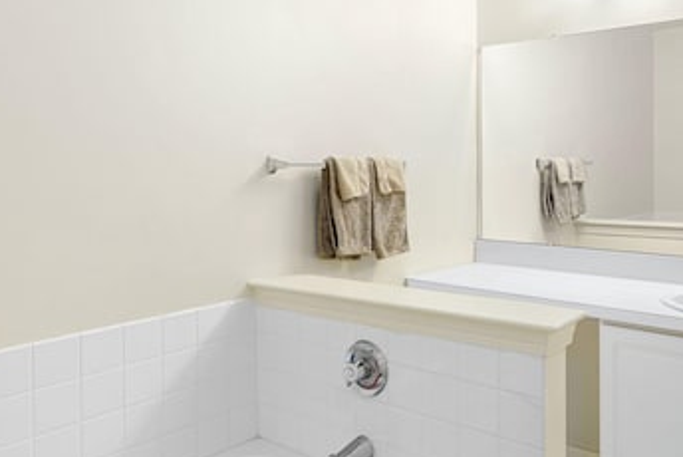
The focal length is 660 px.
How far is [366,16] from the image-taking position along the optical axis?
2487mm

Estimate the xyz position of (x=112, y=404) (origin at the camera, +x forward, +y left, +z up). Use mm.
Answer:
(1835, 597, -454)

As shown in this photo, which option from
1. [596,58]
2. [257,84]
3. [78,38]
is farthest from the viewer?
[596,58]

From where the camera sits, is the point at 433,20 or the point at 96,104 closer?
the point at 96,104

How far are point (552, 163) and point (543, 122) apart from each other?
202 millimetres

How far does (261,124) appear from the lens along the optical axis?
2.13 metres

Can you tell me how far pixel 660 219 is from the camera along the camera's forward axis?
2.64 meters

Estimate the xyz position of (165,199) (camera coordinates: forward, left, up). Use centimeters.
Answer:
(190, 49, 9)

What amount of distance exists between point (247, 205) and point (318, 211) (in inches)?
12.2

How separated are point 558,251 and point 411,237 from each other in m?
0.69

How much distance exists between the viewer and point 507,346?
5.00 ft

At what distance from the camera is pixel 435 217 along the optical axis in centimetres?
294

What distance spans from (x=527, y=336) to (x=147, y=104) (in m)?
1.17

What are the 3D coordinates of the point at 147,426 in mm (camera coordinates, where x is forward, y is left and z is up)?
(1916, 525, -535)

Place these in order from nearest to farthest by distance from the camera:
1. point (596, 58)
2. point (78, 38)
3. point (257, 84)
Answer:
1. point (78, 38)
2. point (257, 84)
3. point (596, 58)

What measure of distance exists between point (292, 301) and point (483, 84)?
5.42 ft

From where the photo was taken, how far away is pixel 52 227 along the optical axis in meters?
1.68

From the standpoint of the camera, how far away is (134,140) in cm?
181

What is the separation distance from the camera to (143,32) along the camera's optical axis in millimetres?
1804

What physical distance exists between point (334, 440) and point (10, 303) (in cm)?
92

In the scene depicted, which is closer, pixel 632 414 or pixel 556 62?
pixel 632 414

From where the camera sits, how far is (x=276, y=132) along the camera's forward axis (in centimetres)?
219

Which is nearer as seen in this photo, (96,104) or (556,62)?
(96,104)
